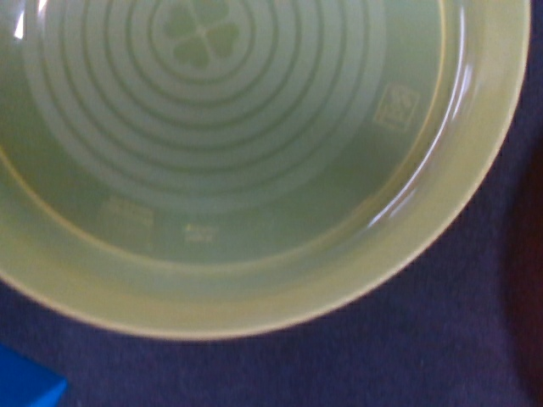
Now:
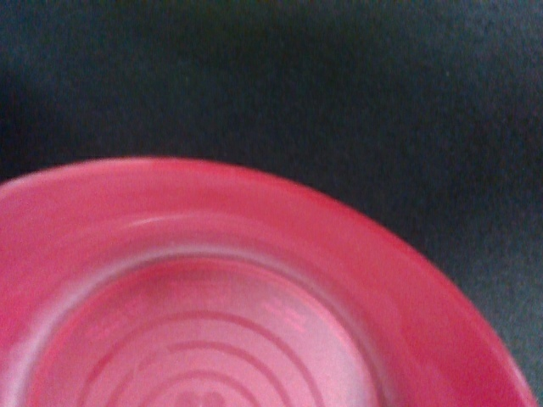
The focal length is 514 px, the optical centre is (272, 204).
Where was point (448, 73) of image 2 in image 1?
[422, 362]
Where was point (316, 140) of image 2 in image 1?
out of view
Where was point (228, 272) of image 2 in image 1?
out of view
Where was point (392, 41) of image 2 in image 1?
[377, 344]
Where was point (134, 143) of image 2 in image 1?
out of view
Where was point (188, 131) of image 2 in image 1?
out of view
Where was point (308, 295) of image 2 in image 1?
out of view
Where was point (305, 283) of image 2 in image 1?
out of view
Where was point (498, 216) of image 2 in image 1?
out of view
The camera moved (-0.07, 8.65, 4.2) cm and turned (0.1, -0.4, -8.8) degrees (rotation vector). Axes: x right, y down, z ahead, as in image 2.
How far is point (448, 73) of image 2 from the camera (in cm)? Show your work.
In image 1: (422, 362)
Lens distortion: small
With the camera's turn undone = (422, 362) rotated by (-0.1, 0.4, 8.8) degrees = (400, 385)
Parallax in y = 385 − 73 = 312 px
Pixels from centre = 385 − 204 = 181 px
Depth = (focal length × move down − pixels from centre × move ahead) / parallax = (514 × 8.65 − 181 × 4.2) / 312 = (4446.1 − 760.2) / 312 = 3685.9 / 312 = 11.8 cm
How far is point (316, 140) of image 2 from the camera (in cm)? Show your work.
In image 1: out of view, so can't triangulate
Depth ≈ 12.0 cm
